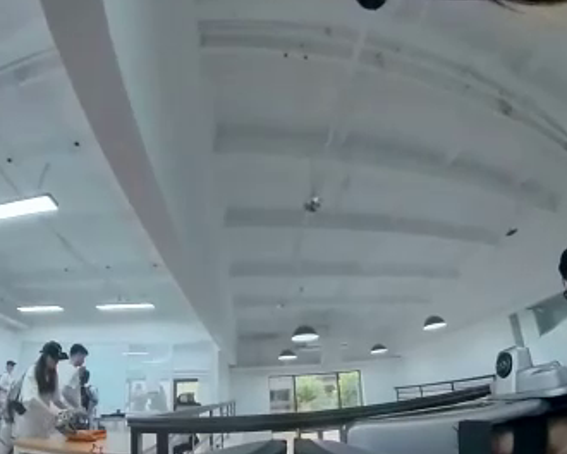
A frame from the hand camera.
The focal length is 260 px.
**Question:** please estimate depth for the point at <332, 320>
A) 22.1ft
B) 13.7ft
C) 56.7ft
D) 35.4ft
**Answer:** A

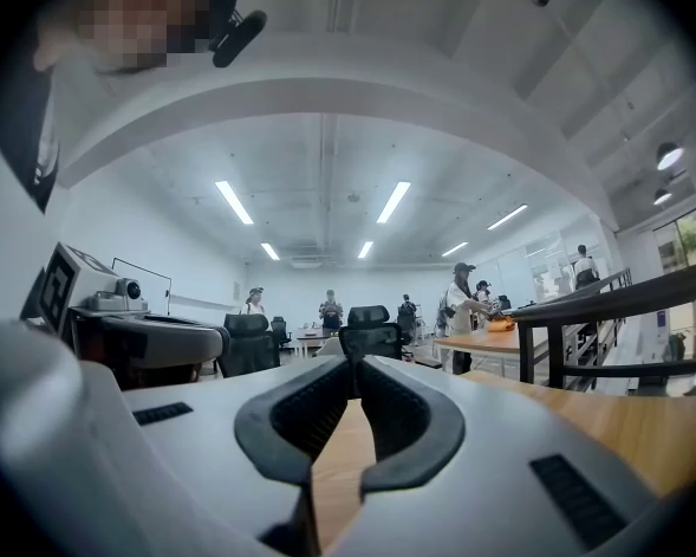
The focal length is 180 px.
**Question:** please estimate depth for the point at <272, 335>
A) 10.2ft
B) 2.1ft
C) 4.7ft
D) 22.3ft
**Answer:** C

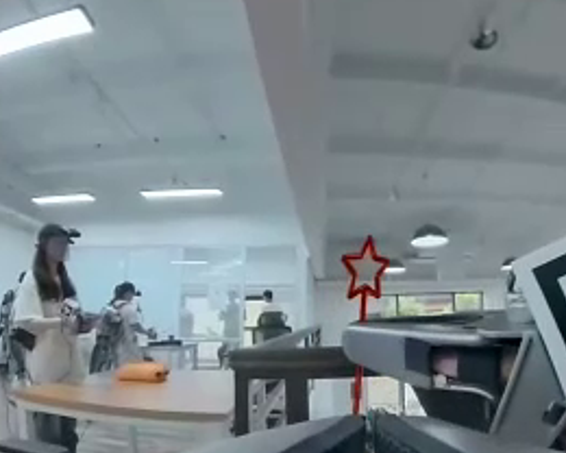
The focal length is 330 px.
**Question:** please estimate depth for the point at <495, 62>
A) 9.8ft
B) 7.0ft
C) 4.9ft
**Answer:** A

